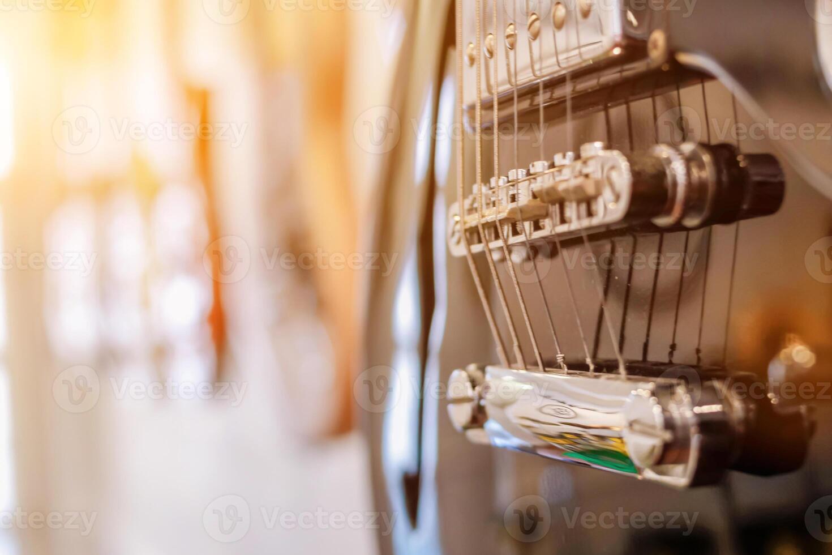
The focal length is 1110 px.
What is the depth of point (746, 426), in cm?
25.8
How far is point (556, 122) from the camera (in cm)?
32.7
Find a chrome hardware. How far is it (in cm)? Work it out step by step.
Pixel: (628, 423)
Endpoints: (451, 400), (805, 443)
Size in the image = sqrt((805 - 451)^2 + (443 - 400)^2) = 357 px
Actual size: about 8.5 cm
Depth = focal length * actual size / size in the image = 1110 * 8.5 / 357 = 26.4 cm
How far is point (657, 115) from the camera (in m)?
0.291
